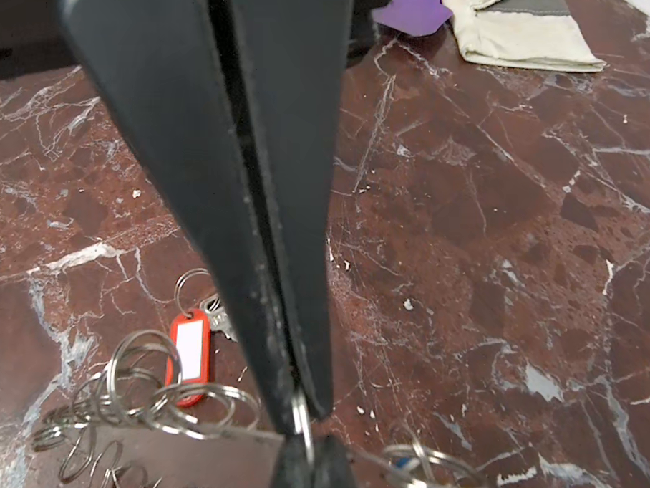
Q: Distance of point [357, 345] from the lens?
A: 27.7 cm
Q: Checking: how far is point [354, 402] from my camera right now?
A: 26.0 cm
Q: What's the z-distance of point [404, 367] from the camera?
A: 27.3 cm
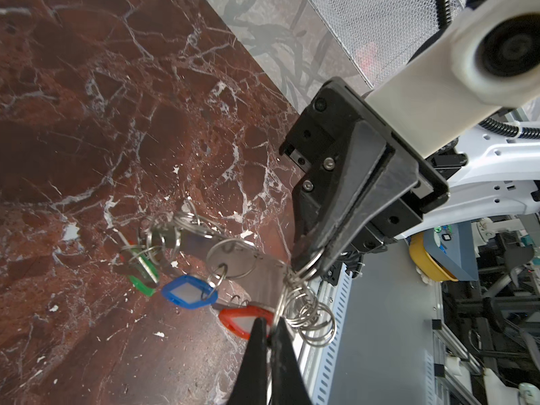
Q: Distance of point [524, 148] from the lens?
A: 24.1 cm
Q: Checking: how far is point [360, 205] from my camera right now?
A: 10.9 cm
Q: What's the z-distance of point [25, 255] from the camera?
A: 24.2 cm
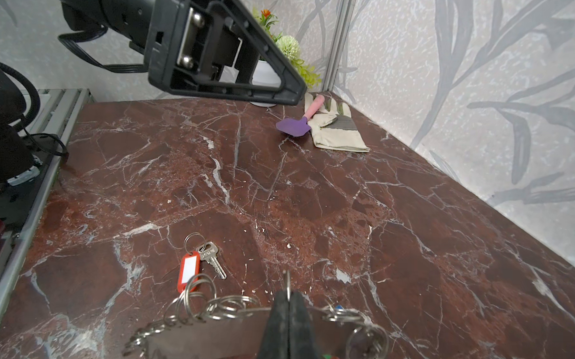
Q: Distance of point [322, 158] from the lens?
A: 47.1 cm
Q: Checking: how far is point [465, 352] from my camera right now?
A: 24.4 cm
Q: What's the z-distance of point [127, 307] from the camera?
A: 22.5 cm
